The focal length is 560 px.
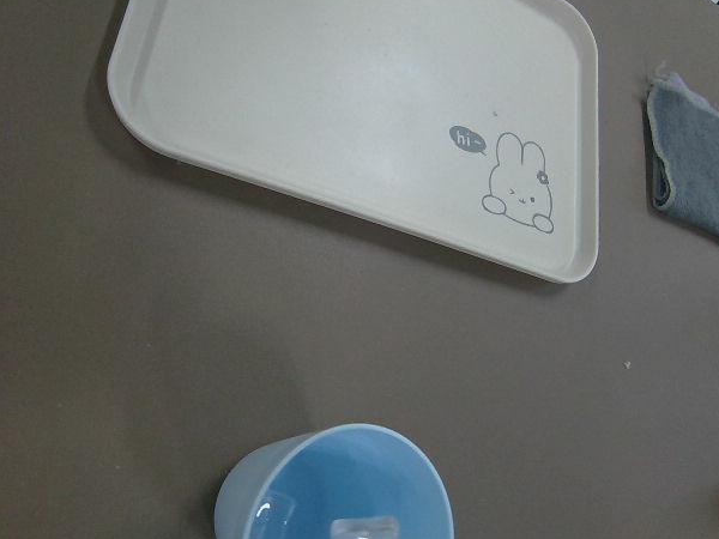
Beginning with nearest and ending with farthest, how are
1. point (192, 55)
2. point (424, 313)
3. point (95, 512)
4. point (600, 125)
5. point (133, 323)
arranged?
point (95, 512) → point (133, 323) → point (192, 55) → point (424, 313) → point (600, 125)

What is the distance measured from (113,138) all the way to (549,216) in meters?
0.269

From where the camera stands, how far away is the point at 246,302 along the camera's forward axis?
26.7 centimetres

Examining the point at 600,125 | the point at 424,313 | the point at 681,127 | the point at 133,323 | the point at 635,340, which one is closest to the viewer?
the point at 133,323

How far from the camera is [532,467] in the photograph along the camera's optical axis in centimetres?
32.2

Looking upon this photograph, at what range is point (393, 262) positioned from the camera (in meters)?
0.311

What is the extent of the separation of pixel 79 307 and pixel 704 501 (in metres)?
0.414

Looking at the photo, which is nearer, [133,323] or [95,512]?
[95,512]

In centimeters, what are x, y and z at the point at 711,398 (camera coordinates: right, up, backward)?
(26.3, -9.6, -41.2)

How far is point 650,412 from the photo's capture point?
1.241 ft

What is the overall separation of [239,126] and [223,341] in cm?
11.0

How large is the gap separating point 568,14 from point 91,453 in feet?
1.400

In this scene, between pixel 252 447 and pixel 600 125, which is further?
pixel 600 125

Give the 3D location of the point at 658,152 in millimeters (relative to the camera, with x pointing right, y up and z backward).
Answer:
(234, 91, -435)

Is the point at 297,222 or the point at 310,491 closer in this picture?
the point at 310,491

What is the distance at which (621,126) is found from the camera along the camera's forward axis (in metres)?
0.437

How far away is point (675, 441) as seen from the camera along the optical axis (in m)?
0.384

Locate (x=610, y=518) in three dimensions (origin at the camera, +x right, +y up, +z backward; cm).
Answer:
(15.5, -15.4, -34.1)

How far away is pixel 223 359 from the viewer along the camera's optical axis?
0.257 metres

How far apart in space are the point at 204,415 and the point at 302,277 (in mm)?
81

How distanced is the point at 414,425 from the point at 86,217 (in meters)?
0.188

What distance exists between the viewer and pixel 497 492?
1.009ft

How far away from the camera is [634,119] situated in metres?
0.447
